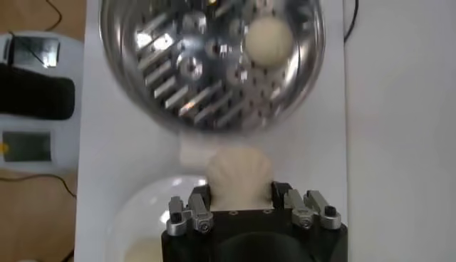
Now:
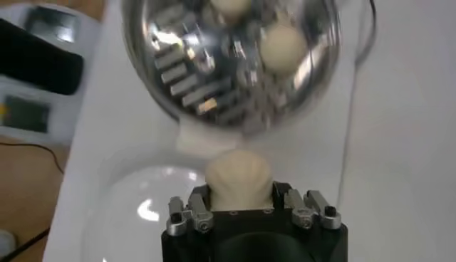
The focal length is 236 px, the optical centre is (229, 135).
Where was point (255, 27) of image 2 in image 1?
[238, 25]
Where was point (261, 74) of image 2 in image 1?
[250, 70]
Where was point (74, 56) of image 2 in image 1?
[63, 80]
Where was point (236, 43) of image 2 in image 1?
[222, 44]
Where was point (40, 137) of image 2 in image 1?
[45, 166]
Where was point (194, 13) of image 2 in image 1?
[174, 21]
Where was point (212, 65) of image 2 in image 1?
[201, 72]
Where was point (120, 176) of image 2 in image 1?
[130, 194]
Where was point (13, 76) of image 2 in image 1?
[7, 112]
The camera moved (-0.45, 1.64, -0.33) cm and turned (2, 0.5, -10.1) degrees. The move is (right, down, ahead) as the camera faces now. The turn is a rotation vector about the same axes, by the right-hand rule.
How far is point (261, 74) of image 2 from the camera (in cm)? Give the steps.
Match in image 1: (250, 70)
Lens distortion: small
Without the rotation = (250, 70) rotated by (-2, -0.5, 10.1) degrees = (258, 83)
Shift in y = 83 - 74 = 9 px, too small to triangulate
Depth: about 37.7 cm
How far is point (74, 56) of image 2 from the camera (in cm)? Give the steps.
Match in image 1: (63, 80)
Lens distortion: small
Without the rotation = (63, 80) rotated by (-2, -0.5, 10.1) degrees = (73, 60)
Shift in y = 60 - 56 = 4 px, too small to triangulate
Depth: about 93.0 cm
